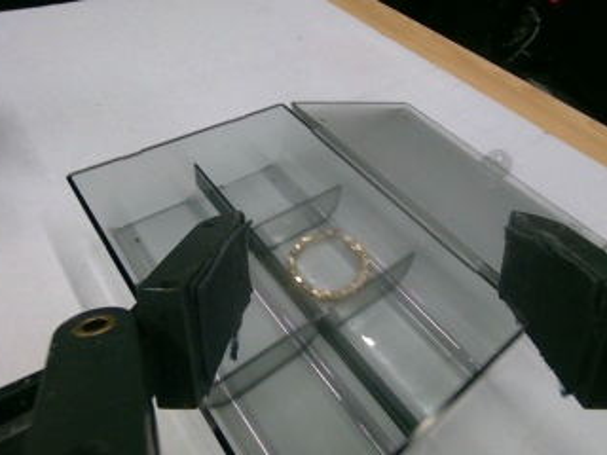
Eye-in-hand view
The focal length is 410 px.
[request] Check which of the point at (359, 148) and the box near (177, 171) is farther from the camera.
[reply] The point at (359, 148).
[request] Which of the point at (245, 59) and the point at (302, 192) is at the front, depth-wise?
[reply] The point at (302, 192).
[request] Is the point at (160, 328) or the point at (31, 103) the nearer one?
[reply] The point at (160, 328).
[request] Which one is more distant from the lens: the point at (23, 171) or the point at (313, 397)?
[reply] The point at (23, 171).
